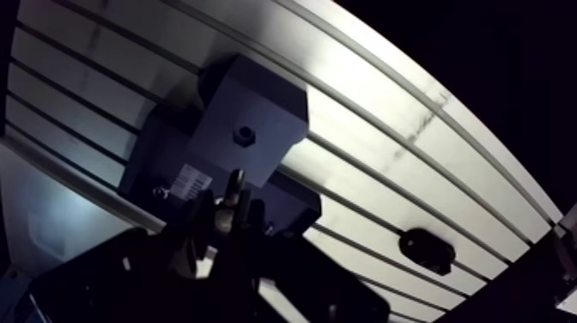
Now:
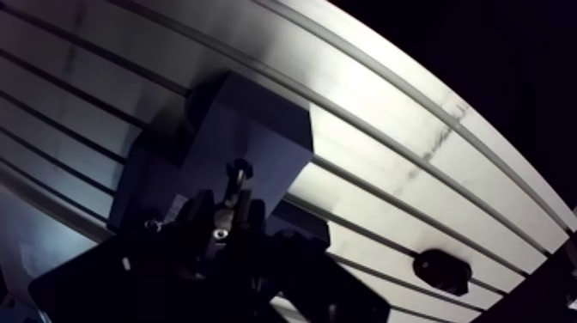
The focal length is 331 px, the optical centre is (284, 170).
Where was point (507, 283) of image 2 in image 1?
[490, 269]
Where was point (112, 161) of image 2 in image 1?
[126, 133]
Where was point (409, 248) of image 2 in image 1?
[395, 226]
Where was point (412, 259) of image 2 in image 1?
[398, 236]
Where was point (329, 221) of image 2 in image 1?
[321, 194]
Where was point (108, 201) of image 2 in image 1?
[120, 170]
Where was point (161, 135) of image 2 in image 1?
[174, 109]
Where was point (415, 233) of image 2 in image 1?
[401, 211]
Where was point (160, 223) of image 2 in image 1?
[167, 191]
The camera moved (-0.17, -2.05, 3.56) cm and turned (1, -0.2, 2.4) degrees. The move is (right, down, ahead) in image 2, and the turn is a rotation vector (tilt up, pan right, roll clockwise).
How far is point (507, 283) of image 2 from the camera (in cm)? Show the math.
Same point in image 1: (490, 269)
Lens distortion: too large to triangulate
Depth by eye: about 41.1 cm
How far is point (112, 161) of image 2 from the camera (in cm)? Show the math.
Same point in image 1: (126, 133)
Lens distortion: too large to triangulate
Depth by eye: about 30.9 cm
